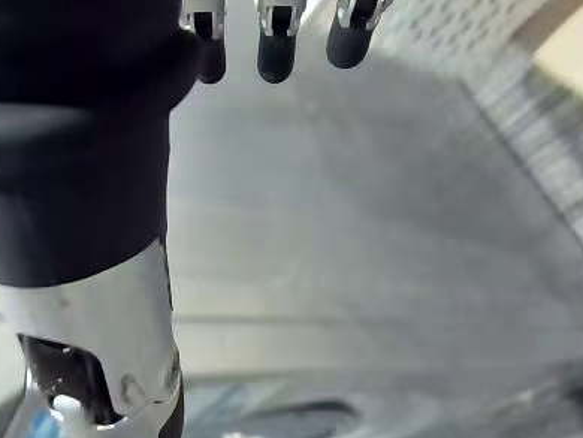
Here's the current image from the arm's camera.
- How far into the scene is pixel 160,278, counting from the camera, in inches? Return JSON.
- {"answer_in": 2.8}
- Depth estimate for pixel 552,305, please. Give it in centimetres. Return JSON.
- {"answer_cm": 58.7}
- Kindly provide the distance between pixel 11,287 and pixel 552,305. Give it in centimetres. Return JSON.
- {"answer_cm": 63.7}
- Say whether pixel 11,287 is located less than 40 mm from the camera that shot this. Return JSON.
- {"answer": false}
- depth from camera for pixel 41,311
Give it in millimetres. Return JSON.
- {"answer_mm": 60}
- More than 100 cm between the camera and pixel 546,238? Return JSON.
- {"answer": false}
